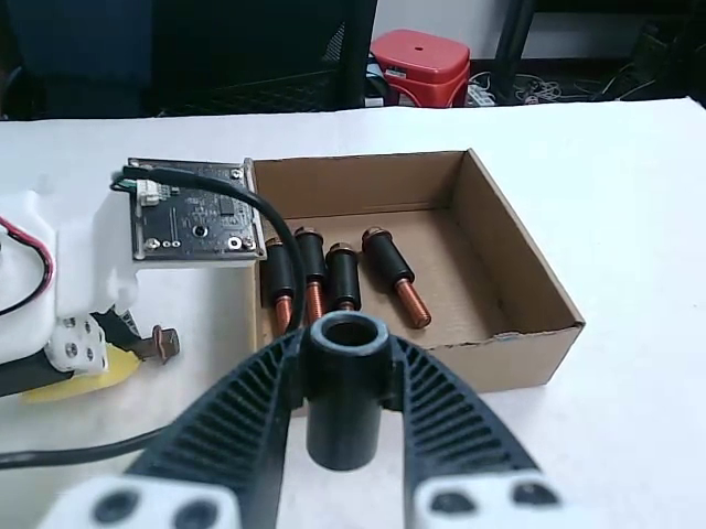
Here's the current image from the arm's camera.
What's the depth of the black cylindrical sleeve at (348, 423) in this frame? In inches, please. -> Approx. 4.9 in
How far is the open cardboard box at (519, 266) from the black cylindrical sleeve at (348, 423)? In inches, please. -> Approx. 7.0 in
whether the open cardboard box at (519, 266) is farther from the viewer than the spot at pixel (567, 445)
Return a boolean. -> True
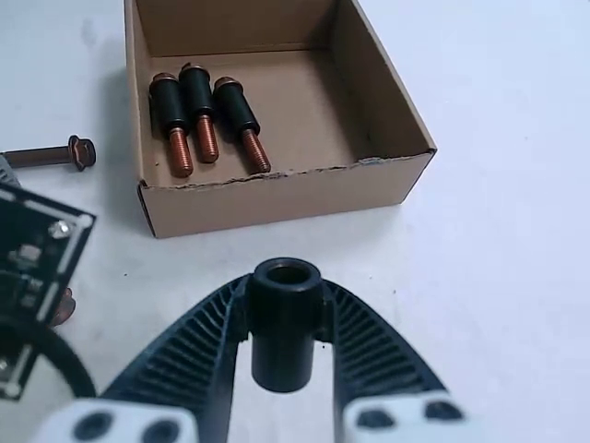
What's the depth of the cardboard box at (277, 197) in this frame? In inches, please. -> Approx. 8.5 in
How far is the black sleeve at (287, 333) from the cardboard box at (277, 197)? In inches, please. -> Approx. 4.1 in
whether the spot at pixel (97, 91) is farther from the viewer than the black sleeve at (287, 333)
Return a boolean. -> True
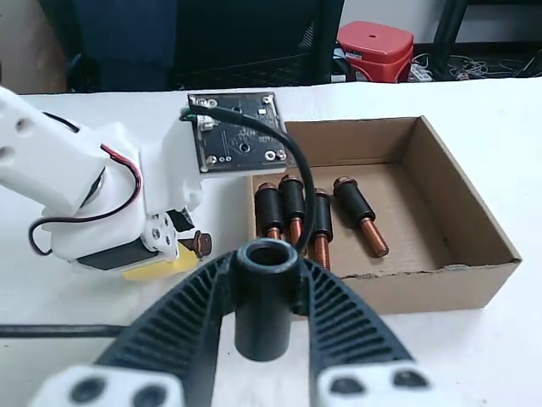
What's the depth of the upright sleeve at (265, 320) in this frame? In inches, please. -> Approx. 4.9 in
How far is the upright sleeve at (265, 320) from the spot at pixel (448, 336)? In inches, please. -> Approx. 6.3 in
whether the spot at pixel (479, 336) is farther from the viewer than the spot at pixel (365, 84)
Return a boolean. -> False
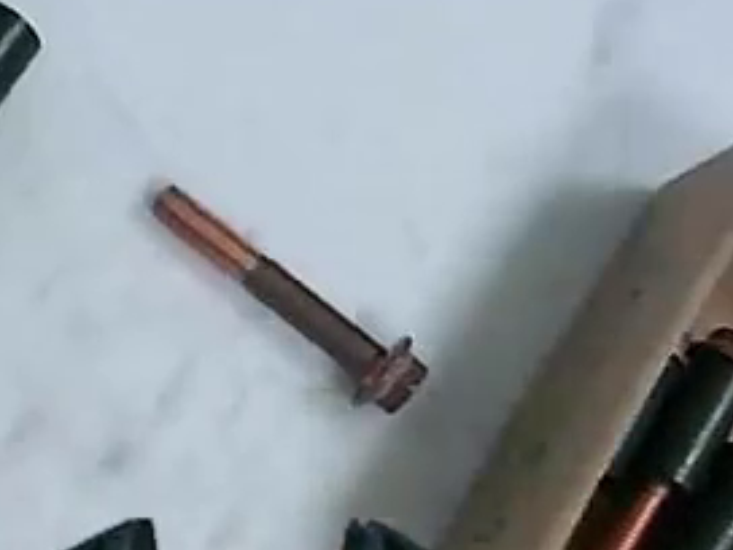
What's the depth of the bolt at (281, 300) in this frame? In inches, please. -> Approx. 11.2 in
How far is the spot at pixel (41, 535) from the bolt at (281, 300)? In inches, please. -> Approx. 3.0 in
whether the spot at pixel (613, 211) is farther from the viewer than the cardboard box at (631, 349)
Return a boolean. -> True
